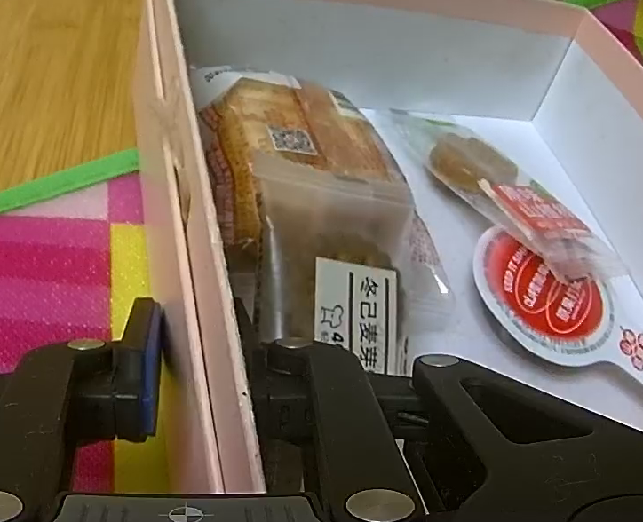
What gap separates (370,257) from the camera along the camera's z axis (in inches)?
6.76

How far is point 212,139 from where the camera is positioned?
0.199 m

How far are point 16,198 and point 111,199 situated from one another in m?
0.032

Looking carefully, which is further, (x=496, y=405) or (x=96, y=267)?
(x=96, y=267)

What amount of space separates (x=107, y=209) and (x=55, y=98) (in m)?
0.078

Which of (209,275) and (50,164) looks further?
(50,164)

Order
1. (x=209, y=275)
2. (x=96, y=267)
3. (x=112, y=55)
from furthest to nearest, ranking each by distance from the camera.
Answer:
(x=112, y=55), (x=96, y=267), (x=209, y=275)

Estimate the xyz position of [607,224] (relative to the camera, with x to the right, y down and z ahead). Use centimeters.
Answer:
(12.0, -1.1, 25.9)

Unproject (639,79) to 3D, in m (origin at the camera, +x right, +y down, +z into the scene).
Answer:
(0.132, -0.066, 0.240)

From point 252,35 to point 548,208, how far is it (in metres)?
0.126

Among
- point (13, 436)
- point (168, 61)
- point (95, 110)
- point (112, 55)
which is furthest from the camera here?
point (112, 55)

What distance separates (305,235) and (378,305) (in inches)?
0.99

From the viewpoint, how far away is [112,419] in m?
0.093

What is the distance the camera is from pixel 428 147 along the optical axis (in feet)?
0.845

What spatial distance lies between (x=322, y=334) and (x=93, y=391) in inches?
2.80

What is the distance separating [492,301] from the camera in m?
0.208

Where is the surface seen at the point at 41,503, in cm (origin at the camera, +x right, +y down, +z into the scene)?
(-2.7, 2.6, 6.0)

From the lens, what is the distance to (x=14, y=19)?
285 millimetres

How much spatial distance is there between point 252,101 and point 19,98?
0.108 meters

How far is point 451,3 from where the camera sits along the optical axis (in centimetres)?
24.5

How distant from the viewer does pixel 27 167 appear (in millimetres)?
221

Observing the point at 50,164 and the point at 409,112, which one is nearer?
the point at 50,164

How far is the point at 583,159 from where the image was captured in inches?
10.75
